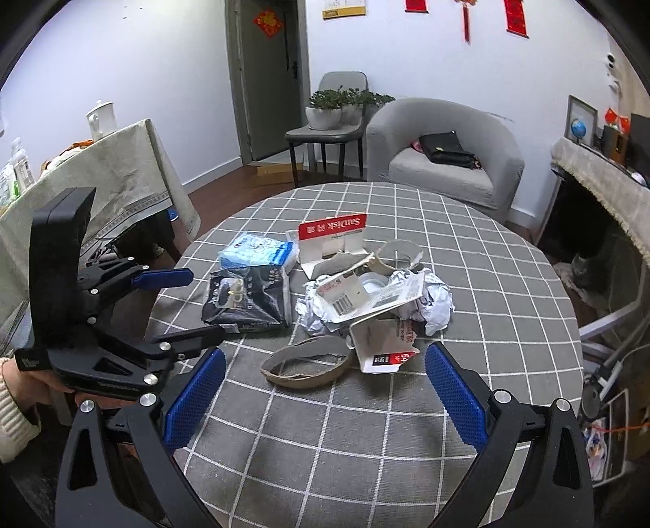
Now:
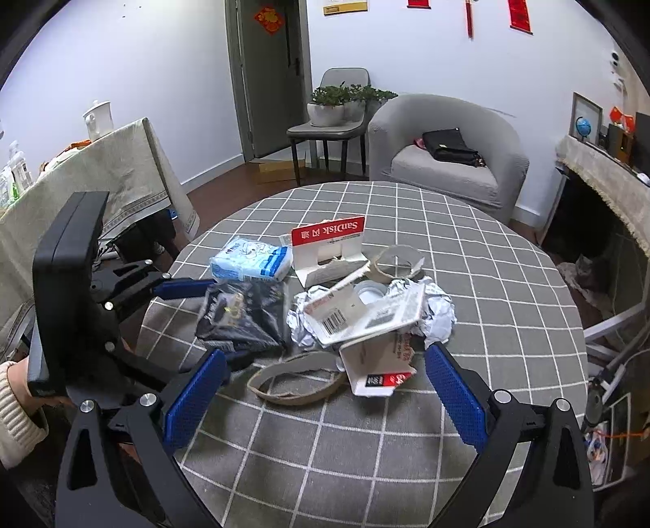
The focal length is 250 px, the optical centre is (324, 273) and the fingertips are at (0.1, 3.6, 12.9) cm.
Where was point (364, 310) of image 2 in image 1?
[369, 297]
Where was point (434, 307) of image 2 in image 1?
[434, 294]
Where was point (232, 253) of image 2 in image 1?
[241, 247]
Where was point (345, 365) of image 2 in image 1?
[354, 342]
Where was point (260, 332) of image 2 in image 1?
[262, 313]
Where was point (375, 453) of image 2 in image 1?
[383, 432]
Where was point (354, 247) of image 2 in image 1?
[356, 242]
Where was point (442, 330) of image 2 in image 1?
[441, 316]
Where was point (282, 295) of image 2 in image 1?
[281, 277]
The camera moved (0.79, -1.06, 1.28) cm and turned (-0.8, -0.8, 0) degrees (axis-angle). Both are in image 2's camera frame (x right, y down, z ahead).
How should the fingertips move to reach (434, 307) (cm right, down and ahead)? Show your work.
Match in image 1: (434, 294)
Lens distortion: too large to triangulate
Estimated depth: about 16.5 cm
Right of the camera: about 7.9 cm
Down from the camera: about 2.4 cm
Offset = (right, down, depth) - fingertips = (7.9, 2.4, 16.5) - (0.1, 3.6, 12.9) = (7.8, -1.2, 3.6) cm
Would the fingertips close on that exact spot? no
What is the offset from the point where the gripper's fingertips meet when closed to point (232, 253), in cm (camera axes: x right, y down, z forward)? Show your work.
Match in image 1: (241, 247)
Lens distortion: small
With the camera's turn undone = (241, 247) rotated by (0.8, 0.8, 0) degrees = (245, 244)
Parallax in x = 245 - 232 = 13 px
Pixels from centre = 245 - 324 = -79 px
Depth = (focal length * move right - pixels from centre * move ahead) / parallax = (250 * 0.79 - (-79) * 1.28) / 13 = (197.5 - (-101.12)) / 13 = 298.62 / 13 = 23.0 cm
Right of the camera: about -8.9 cm
Down from the camera: about -1.9 cm
Offset = (right, down, depth) - fingertips = (-8.9, -1.9, 23.0) - (0.1, 3.6, 12.9) = (-9.0, -5.5, 10.1) cm
Would the fingertips close on that exact spot? no
